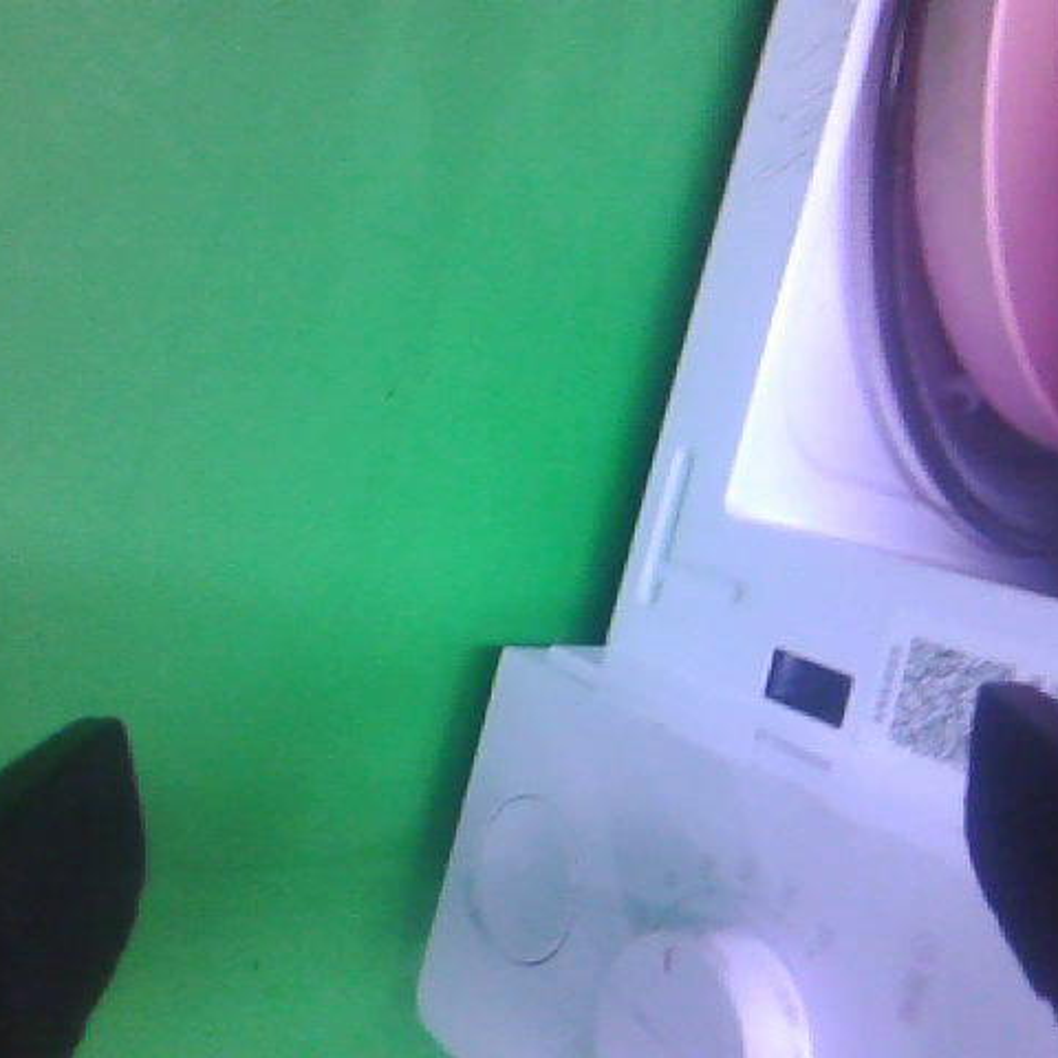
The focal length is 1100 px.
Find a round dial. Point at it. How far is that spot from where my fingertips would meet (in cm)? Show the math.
Where the fingertips would meet: pixel (543, 776), depth ≈ 12.0 cm
Round dial: pixel (704, 1001), depth ≈ 18.8 cm
Ahead = object depth - fingertip depth = 18.8 - 12.0 = 6.8 cm
Right of the fingertips ≈ 2.7 cm
Down from the fingertips ≈ 5.5 cm
Straight-line distance = √(ahead² + right² + down²) = √(6.8² + 2.7² + 5.5²) = 9.2 cm
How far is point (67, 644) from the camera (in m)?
0.216
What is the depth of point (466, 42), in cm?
24.5
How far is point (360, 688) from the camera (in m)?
0.262
